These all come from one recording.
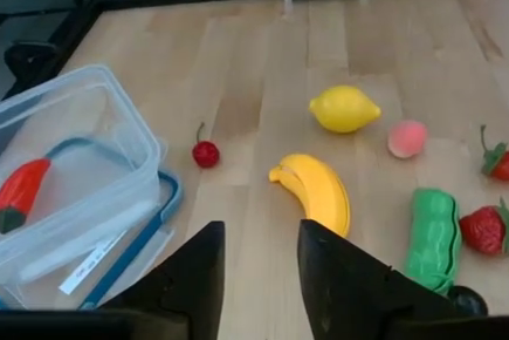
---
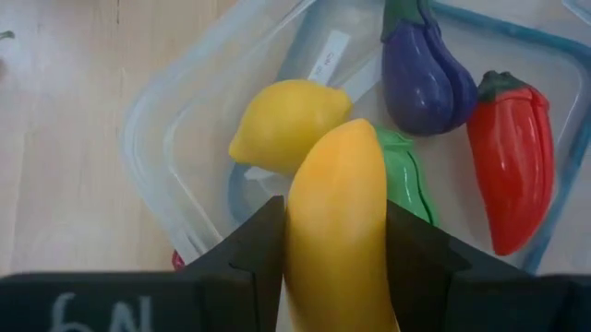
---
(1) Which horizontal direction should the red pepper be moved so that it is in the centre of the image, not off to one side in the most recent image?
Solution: Left
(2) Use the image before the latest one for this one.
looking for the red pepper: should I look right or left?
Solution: Left
